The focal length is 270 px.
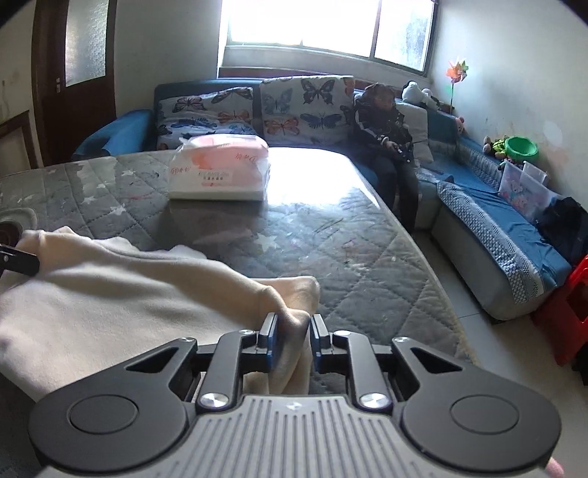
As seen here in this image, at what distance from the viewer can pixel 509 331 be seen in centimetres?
99.9

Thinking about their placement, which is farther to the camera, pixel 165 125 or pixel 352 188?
pixel 165 125

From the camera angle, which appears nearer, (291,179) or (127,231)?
(127,231)

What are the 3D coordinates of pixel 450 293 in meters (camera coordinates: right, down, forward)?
(0.780, 0.192, 1.193)

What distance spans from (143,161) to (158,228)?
9.14 inches

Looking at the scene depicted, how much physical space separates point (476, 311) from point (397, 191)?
0.772 metres

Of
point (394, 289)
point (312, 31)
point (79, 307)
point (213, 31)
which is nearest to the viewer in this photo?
point (79, 307)

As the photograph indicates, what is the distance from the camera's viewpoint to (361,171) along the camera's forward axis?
4.558ft

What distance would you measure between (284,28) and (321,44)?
38.9 centimetres

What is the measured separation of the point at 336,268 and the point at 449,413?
0.202m

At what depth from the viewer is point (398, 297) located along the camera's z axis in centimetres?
22.3

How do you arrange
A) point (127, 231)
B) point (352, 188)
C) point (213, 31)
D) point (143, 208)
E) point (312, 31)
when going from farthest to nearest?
point (312, 31), point (213, 31), point (352, 188), point (143, 208), point (127, 231)

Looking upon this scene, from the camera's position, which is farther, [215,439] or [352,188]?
[352,188]

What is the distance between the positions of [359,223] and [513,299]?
1.082 metres

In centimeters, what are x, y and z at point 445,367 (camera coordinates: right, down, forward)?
(4.6, 3.4, 6.8)

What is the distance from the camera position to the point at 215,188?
303mm

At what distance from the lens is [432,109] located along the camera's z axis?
176.7 cm

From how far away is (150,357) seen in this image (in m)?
0.073

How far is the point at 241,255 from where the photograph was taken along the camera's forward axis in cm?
24.7

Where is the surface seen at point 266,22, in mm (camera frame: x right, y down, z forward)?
(-253, -2133, 1827)

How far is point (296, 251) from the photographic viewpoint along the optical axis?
10.16 inches

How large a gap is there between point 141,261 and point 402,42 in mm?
3153

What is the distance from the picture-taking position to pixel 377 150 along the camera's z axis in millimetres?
1410
